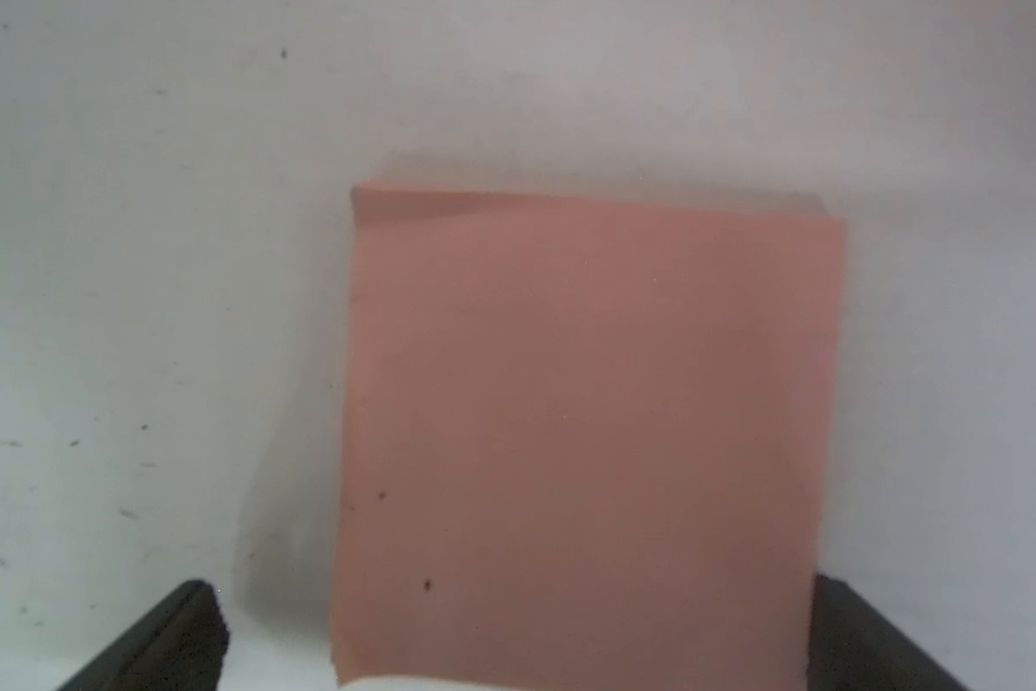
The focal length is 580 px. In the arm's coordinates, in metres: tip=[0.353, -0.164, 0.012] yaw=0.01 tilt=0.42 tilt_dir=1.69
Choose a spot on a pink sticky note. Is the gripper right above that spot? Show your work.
Pink sticky note: pixel (588, 388)
Going straight down, the gripper lands at: (525, 610)
Gap right in the image ≈ 0.009 m
Gap up in the image ≈ 0.035 m
Image right, in the arm's axes = (cos(yaw), sin(yaw)) = (cos(0.01), sin(0.01)) = (1.000, 0.010)
Image up, in the arm's axes = (-sin(yaw), cos(yaw)) = (-0.010, 1.000)
Move = gap right * image right + gap up * image up = 0.009 * (1.000, 0.010) + 0.035 * (-0.010, 1.000) = (0.009, 0.035) m
New position = tip + move = (0.353, -0.164) + (0.009, 0.035) = (0.362, -0.129) m
Length of the move = sqrt(0.009^2 + 0.035^2) = 0.036 m
Lined up (within 0.02 m)? 0.036 >= 0.02, so no
